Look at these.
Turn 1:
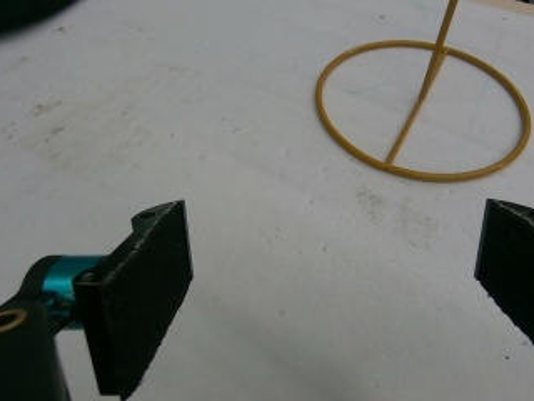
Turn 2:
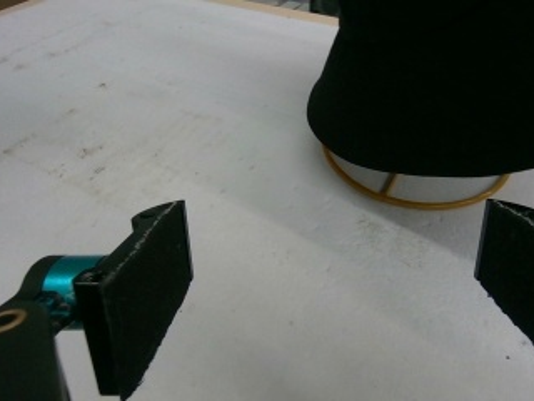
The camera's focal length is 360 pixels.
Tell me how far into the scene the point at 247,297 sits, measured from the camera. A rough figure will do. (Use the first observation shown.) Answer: The range from the camera to the point at 247,297 is 0.19 meters.
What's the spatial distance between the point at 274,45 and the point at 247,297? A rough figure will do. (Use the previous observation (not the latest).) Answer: A straight line from the point at 274,45 to the point at 247,297 would be 0.23 meters long.
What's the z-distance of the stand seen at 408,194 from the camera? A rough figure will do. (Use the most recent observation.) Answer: From where the picture was taken, the stand seen at 408,194 is about 0.26 meters away.
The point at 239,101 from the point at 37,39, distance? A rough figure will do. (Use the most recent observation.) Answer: The distance separating the point at 239,101 and the point at 37,39 is roughly 0.33 meters.
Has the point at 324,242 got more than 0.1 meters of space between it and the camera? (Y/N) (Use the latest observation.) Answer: Y.
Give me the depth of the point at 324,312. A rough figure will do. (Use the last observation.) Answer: The distance between the lens and the point at 324,312 is 0.21 meters.
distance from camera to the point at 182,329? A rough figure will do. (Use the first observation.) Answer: Measured from the camera, the point at 182,329 is 0.18 meters away.
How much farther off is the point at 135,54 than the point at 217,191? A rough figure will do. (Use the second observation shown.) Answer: Measured from the camera, the point at 135,54 sits behind the point at 217,191 by 0.17 meters.
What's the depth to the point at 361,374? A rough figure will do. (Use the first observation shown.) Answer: The photo places the point at 361,374 at a depth of 0.16 meters.
